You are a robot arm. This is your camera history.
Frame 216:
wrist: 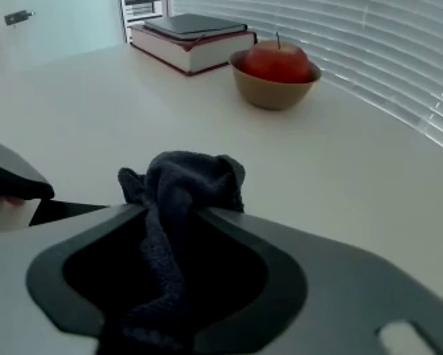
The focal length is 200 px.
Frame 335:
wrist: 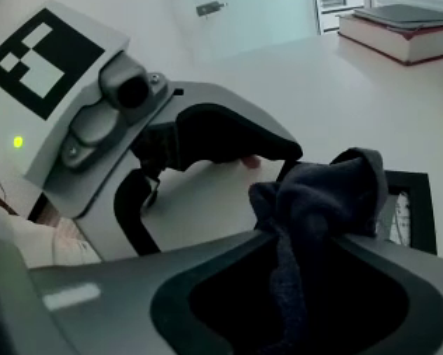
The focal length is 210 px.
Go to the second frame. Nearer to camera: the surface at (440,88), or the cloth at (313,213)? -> The cloth at (313,213).
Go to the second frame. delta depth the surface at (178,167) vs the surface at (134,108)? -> Approximately 9.2 cm.
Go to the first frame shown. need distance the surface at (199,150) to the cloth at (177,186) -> Approximately 9.6 cm.
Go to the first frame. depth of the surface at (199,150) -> Approximately 19.4 cm.
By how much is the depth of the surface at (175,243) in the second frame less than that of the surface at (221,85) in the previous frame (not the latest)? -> 10.0 cm.
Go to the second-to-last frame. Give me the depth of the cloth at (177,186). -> Approximately 10.4 cm.
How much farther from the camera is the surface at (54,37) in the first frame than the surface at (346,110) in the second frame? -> 70.0 cm.
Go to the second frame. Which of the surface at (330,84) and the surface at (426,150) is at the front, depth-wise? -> The surface at (426,150).
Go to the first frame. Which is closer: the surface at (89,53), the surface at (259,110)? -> The surface at (259,110).
